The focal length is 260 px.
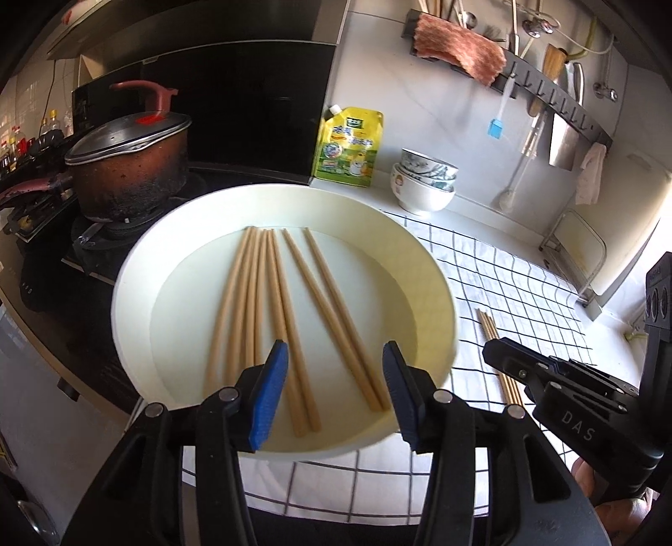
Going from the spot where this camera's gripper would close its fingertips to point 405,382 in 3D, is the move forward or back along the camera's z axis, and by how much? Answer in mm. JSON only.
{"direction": "back", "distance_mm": 48}

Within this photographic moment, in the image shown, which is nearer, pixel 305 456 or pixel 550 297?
pixel 305 456

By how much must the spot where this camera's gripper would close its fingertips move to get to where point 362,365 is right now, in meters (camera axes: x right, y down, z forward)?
(0.023, 0.036, 0.078)

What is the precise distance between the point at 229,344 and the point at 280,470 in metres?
0.110

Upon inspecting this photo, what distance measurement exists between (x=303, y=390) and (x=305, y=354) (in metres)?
0.034

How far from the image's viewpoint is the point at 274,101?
396mm

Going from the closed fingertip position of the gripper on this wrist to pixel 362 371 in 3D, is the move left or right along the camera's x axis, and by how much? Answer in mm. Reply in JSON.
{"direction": "right", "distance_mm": 22}

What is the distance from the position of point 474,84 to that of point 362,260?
482mm

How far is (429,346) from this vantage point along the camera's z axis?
0.702ft

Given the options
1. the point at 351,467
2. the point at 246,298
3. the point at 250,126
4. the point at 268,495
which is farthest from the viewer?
the point at 250,126

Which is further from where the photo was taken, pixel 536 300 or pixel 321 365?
pixel 536 300

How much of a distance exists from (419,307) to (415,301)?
0.011 meters

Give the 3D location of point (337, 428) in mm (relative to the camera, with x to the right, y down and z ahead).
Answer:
(1, 106, 165)

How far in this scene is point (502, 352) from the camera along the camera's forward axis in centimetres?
14.0

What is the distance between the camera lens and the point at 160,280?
217 mm

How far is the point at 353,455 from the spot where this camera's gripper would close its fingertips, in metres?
0.112

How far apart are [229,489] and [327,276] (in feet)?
0.785

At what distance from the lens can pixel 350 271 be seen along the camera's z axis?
0.956ft

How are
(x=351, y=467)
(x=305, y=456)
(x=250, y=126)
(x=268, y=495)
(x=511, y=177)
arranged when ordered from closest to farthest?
(x=305, y=456) → (x=268, y=495) → (x=351, y=467) → (x=250, y=126) → (x=511, y=177)

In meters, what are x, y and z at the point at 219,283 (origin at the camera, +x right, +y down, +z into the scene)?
(-0.116, 0.002, 0.240)

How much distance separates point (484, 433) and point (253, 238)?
28.9cm

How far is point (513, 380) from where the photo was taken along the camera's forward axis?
0.241m

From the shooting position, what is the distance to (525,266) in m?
0.416

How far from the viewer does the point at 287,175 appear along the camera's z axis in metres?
0.500

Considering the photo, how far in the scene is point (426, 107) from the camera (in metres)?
0.432

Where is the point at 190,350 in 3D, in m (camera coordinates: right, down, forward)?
(-0.119, 0.057, 0.182)

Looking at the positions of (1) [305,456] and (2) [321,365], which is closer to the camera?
(1) [305,456]
